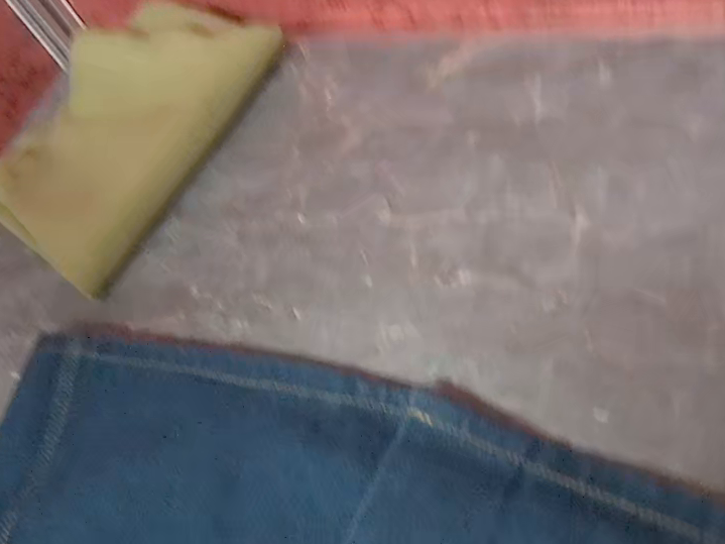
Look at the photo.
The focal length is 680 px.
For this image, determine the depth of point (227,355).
Around 39.2 cm.
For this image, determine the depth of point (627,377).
Around 30.0 cm.
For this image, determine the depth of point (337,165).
Around 45.2 cm.
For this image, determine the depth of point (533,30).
Around 44.7 cm.
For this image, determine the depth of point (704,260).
Around 31.8 cm.
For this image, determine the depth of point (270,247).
Around 43.3 cm.
